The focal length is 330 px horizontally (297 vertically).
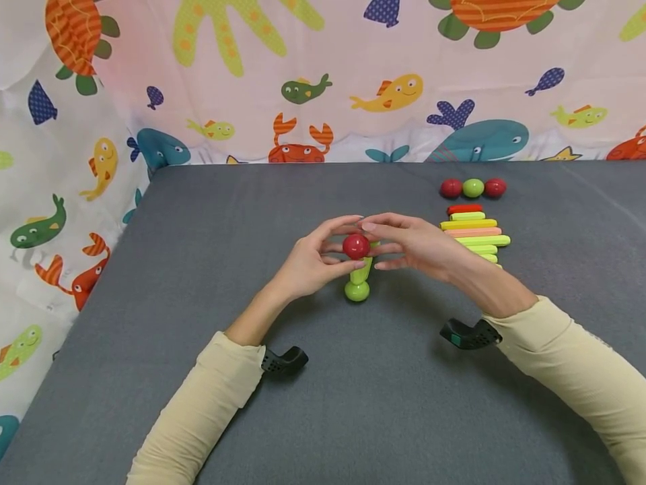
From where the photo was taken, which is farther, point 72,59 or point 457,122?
point 457,122

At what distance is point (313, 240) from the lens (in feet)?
1.273

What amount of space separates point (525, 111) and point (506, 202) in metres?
0.165

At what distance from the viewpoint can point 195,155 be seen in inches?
26.31

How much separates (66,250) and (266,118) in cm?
39.1

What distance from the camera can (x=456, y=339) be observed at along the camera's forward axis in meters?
0.353

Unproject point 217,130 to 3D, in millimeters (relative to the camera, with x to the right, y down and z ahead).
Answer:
(-197, -231, 608)

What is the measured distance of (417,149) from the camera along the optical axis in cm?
61.4

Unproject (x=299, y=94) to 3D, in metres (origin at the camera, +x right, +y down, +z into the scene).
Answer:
(-0.039, -0.271, 0.539)

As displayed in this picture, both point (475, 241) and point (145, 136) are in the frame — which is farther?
point (145, 136)

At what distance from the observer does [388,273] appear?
0.485 m

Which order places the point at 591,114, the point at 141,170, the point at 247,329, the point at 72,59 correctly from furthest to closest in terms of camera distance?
the point at 141,170 → the point at 591,114 → the point at 72,59 → the point at 247,329

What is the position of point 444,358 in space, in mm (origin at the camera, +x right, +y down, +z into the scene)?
(153, 163, 412)

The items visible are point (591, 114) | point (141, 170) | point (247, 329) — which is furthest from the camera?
point (141, 170)

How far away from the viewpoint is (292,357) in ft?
1.253

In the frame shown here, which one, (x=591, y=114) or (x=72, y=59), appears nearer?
(x=72, y=59)

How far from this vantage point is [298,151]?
64.0 centimetres

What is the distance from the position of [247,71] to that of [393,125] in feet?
0.855

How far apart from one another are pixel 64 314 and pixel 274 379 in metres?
0.323

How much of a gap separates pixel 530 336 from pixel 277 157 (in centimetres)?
53.5

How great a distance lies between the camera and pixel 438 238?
0.343 meters

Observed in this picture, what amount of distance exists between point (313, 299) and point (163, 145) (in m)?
0.480

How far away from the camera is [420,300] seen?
0.460m
